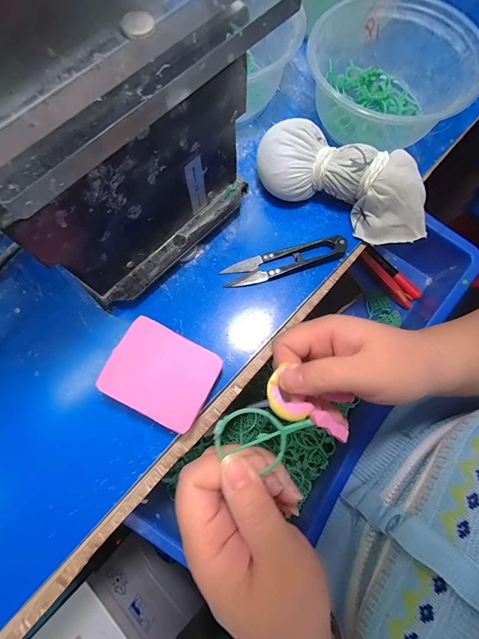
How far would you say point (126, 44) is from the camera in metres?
0.11

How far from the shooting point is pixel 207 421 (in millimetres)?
225

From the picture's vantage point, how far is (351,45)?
27.9cm

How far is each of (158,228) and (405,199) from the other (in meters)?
0.19

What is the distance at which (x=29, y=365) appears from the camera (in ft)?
0.76

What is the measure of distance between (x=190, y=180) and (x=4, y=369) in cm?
19.9

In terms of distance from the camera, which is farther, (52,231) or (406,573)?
(406,573)

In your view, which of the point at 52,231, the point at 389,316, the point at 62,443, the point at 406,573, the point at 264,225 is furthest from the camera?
the point at 389,316

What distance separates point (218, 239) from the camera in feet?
0.85

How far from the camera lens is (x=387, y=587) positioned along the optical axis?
7.05 inches

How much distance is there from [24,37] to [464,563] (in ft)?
0.99

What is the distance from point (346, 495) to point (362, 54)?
0.41 metres

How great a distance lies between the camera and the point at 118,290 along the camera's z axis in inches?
9.11

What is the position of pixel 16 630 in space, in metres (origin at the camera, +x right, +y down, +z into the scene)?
(-0.140, 0.195, 0.188)

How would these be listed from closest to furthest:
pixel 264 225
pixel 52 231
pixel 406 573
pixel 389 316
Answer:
pixel 52 231, pixel 406 573, pixel 264 225, pixel 389 316

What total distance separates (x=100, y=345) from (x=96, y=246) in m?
0.08

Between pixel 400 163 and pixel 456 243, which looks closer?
pixel 400 163

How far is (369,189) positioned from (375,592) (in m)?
0.27

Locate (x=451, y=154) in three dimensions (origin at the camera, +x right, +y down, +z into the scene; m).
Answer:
(0.575, -0.448, 0.818)

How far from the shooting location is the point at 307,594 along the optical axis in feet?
0.44

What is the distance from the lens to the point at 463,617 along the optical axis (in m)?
0.15

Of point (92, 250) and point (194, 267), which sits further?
point (194, 267)

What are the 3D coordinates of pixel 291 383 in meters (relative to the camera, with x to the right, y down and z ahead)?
(0.032, 0.039, 0.183)
